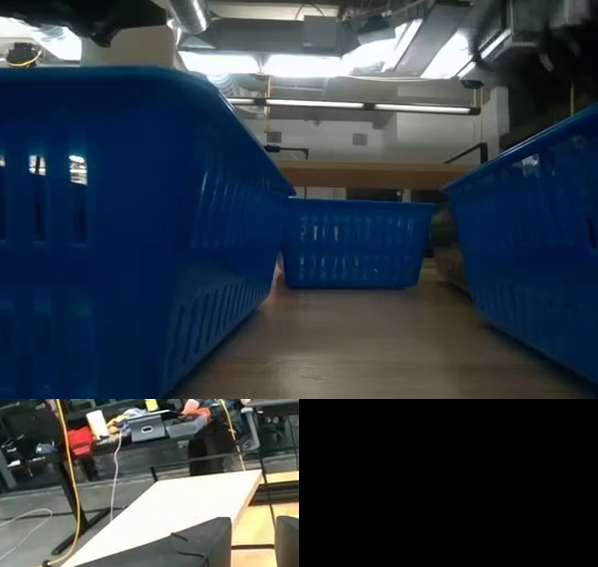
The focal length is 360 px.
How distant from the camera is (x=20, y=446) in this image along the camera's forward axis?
10.468 feet

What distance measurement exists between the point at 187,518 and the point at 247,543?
23.8 centimetres

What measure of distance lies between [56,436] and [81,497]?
1.056 m

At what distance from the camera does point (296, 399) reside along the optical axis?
117.9 cm

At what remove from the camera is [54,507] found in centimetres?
406.6

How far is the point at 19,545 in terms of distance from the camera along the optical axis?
3.311 m

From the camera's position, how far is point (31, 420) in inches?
115.73

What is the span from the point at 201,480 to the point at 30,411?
8.241 ft

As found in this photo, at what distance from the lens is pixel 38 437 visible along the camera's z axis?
302.6cm

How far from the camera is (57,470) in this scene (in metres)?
3.244

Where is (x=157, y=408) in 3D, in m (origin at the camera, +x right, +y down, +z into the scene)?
(0.075, -0.631, 3.078)

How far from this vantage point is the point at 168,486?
0.655 metres

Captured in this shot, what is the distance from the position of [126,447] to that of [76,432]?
0.705m

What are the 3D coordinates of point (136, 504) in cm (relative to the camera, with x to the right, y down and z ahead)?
(-1.9, 3.5, 61.7)

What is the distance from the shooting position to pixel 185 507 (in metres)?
0.539

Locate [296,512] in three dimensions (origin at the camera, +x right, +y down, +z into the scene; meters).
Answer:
(0.311, 0.065, 0.726)

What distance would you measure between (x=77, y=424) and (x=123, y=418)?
55.6cm
